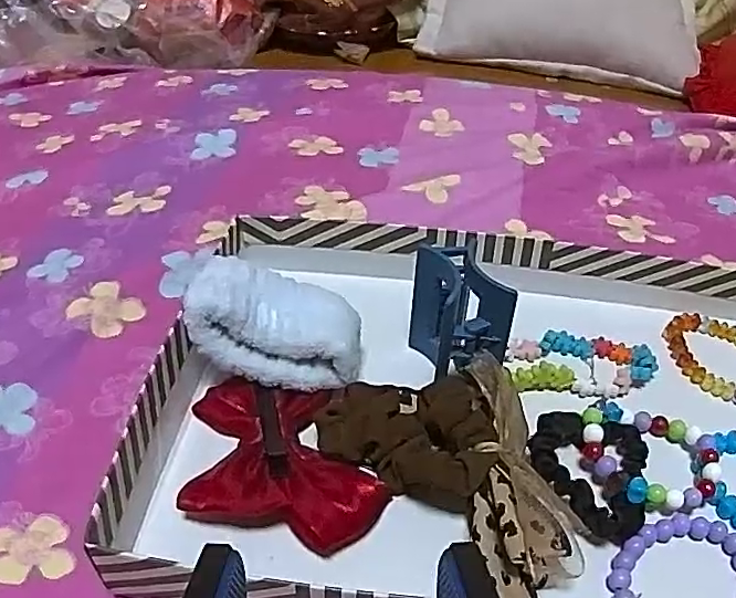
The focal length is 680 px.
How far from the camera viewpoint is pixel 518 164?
50.7 cm

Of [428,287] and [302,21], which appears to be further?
[302,21]

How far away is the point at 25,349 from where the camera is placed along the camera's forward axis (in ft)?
1.134

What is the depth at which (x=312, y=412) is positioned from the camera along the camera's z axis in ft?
0.974

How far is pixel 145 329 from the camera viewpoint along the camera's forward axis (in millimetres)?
361

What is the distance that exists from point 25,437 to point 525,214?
0.347 m

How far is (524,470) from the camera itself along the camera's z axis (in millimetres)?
251

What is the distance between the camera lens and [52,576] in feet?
0.780

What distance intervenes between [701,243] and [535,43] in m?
0.500

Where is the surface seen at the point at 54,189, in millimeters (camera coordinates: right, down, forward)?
(-250, -94, 504)

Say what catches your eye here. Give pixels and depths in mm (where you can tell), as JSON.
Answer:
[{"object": "white fluffy band", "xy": [272, 332]}, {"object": "brown scrunchie", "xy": [421, 437], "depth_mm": 272}, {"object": "black scrunchie", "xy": [576, 464]}, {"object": "red bow", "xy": [283, 481], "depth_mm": 260}]

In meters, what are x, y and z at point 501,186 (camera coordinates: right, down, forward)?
(0.096, -0.083, 0.483)

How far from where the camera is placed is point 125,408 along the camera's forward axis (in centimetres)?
31.5

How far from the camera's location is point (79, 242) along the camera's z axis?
438 millimetres

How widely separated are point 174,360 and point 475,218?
0.785 ft

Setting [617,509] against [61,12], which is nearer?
[617,509]

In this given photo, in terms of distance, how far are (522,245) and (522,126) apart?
260 mm

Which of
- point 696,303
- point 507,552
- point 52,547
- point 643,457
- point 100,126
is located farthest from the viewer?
point 100,126
